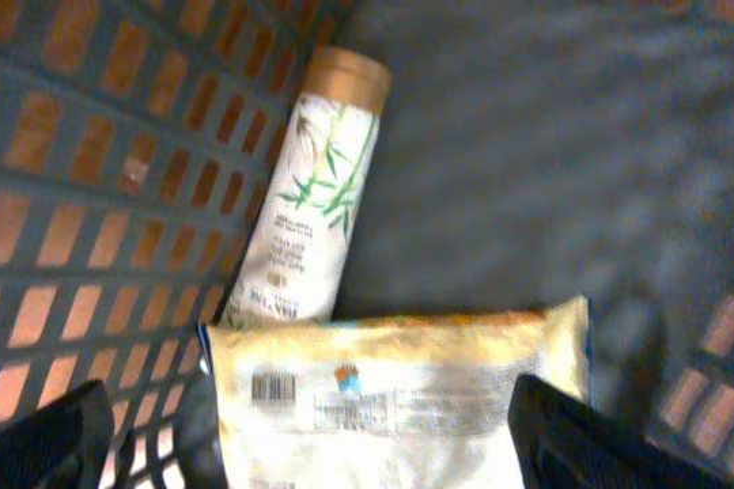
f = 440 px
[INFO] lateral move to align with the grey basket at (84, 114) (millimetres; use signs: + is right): -81
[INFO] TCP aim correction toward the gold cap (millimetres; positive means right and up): (+20, +48)
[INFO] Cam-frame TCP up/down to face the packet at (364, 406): down
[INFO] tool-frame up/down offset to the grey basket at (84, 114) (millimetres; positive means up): +45
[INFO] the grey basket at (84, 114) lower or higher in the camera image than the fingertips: higher
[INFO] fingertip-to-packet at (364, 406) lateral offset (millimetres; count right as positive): +29
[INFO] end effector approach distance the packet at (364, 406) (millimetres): 107
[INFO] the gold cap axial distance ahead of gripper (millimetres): 181
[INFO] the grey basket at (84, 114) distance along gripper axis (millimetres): 91
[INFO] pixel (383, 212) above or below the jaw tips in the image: above
